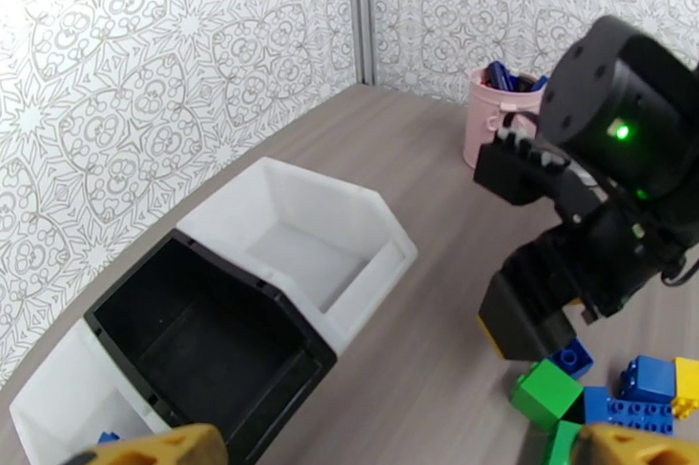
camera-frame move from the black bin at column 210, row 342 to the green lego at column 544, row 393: 27 cm to the right, 2 cm down and 7 cm back
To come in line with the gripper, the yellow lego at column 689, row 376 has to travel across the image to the left.
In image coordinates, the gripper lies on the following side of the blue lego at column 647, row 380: left.
